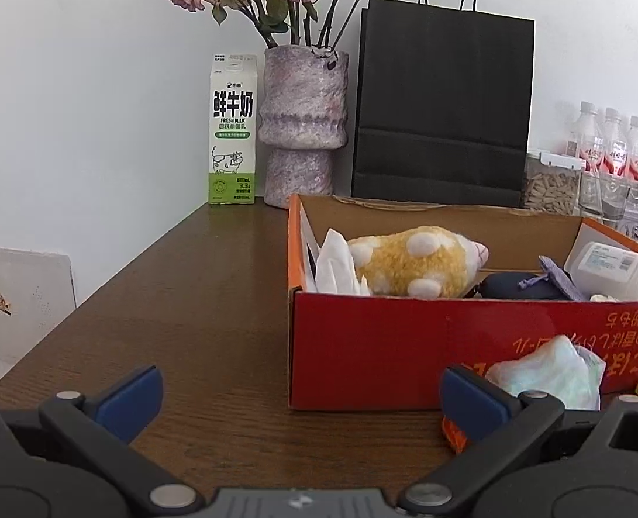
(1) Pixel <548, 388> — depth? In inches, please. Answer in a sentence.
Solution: Pixel <548, 388> sits 6.6 inches from the camera.
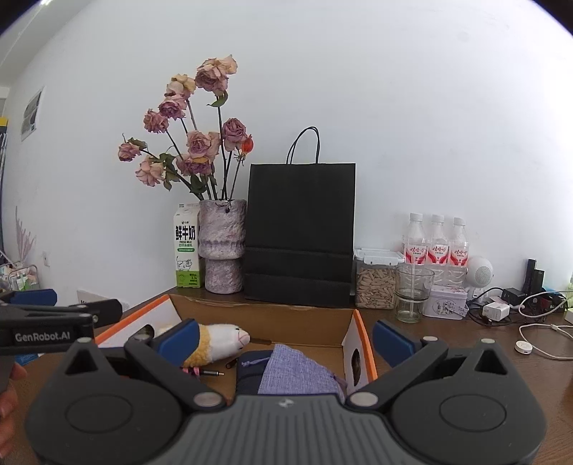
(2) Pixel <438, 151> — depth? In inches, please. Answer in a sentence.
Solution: Pixel <438, 151> sits 22.5 inches from the camera.
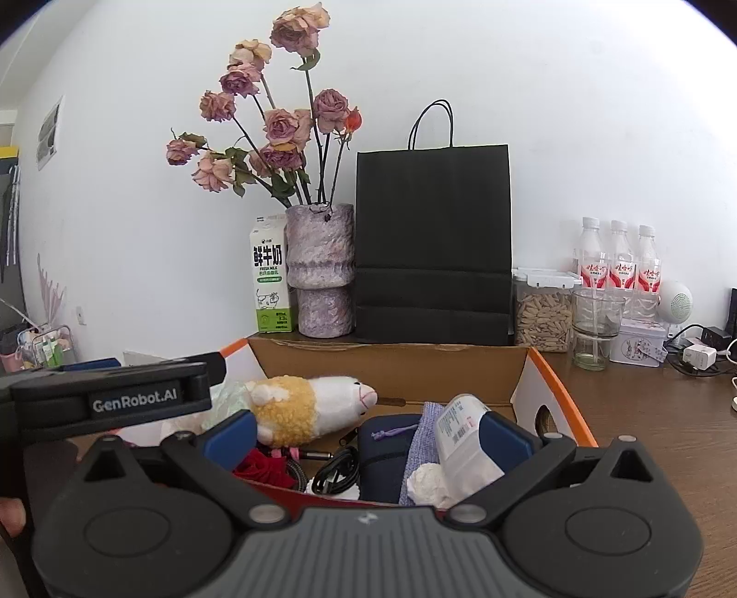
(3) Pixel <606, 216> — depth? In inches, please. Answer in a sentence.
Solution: Pixel <606, 216> sits 19.3 inches from the camera.
